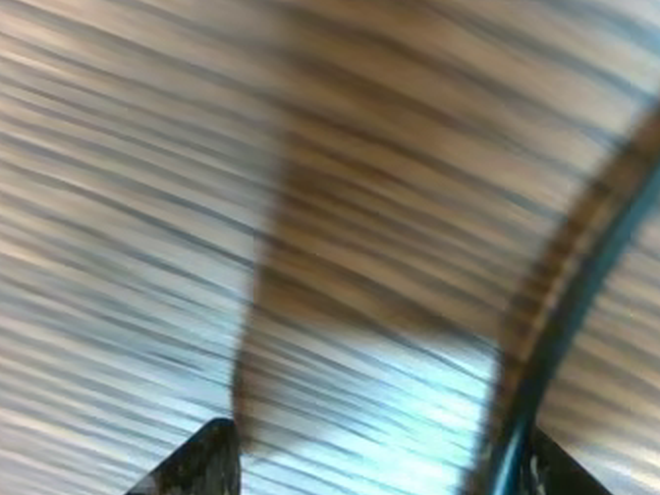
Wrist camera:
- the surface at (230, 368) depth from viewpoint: 3.8 in
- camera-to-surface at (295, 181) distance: 3.2 in
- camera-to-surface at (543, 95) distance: 2.9 in
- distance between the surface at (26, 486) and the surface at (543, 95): 4.1 in
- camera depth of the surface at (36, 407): 4.2 in
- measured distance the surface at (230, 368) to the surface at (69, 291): 1.0 in
